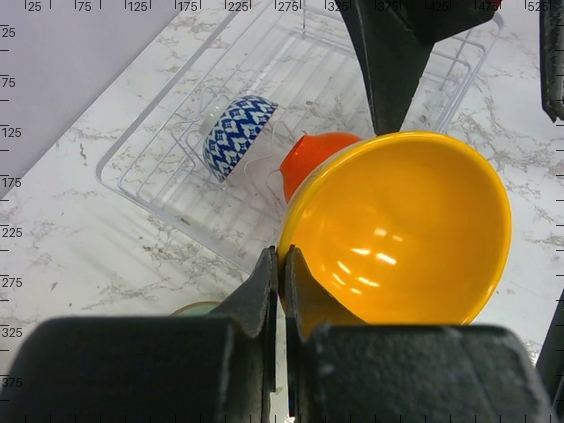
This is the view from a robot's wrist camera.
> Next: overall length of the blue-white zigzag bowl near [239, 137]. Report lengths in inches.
3.8 inches.
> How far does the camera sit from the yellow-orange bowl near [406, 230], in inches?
7.1 inches.
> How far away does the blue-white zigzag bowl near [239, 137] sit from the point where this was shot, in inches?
14.2 inches.
